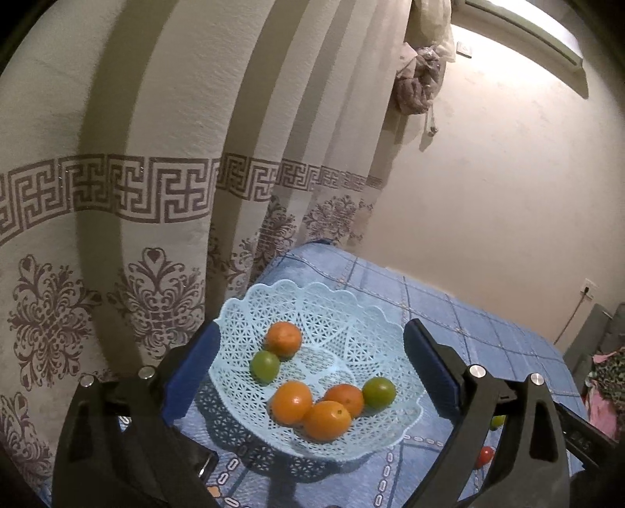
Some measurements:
what is distance of the spot at (420, 413) to the camera
No need to be exact. Spell it out. -> six inches
What distance is the spot at (421, 277) from the camera at? No need to be exact. Spell it out. -> forty-four inches
Checking: how far is the spot at (291, 372) from my camera right now? No need to be exact. Spell it out. -> nine inches
